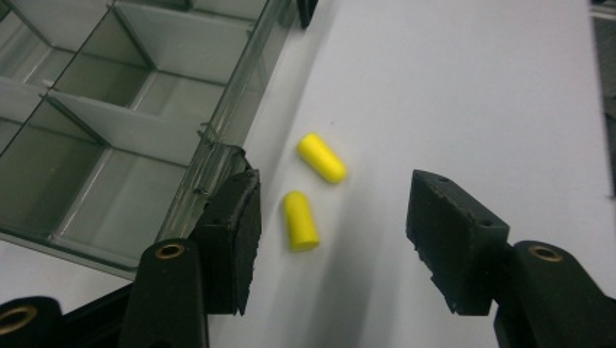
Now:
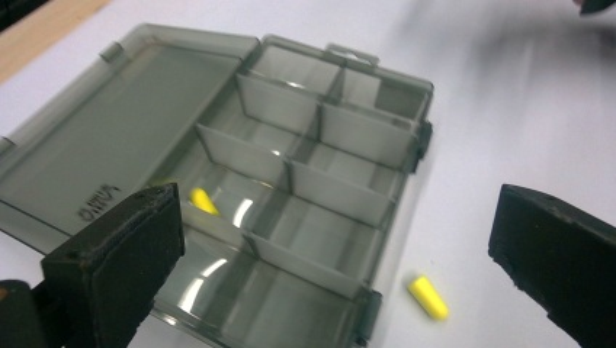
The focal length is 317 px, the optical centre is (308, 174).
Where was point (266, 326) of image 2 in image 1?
[119, 221]
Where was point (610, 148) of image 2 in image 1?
out of view
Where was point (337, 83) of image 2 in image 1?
out of view
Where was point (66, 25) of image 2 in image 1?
out of view
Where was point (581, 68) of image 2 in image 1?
out of view
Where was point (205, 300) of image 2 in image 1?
[40, 203]
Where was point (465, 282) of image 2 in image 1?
[372, 138]
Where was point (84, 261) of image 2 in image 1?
on the gripper
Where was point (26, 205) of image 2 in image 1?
out of view
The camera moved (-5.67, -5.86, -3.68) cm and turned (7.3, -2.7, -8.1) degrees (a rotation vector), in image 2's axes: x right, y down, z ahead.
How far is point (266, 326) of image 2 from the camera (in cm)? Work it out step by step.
Match in image 1: (119, 221)
Lens distortion: small
Corrected for the turn = (119, 221) rotated by (-7.3, 2.7, 8.1) degrees = (127, 235)
Shift in x = 127 − 266 = -139 px
Pixels from centre = 127 − 308 = -181 px
Depth = (focal length × move right − pixels from centre × move ahead) ÷ shift = (317 × (-5.67) − (-181) × (-3.68)) ÷ (-139) = (-1797.39 − 666.08) ÷ (-139) = -2463.47 ÷ (-139) = 17.7 cm
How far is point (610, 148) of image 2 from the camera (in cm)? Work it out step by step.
Match in image 1: out of view, so can't triangulate
Estimated depth ≈ 24.3 cm
